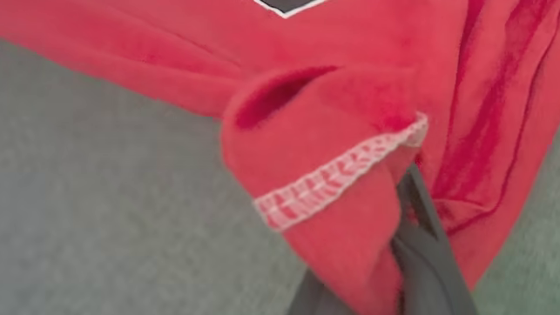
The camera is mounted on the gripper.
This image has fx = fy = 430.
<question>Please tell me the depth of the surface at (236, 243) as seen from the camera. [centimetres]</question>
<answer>about 16.2 centimeters</answer>
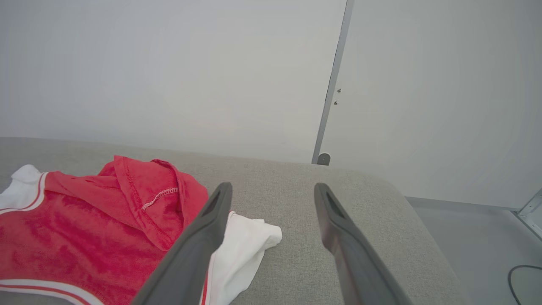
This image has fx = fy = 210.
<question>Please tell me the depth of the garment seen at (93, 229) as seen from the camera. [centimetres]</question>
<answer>about 24.8 centimeters</answer>
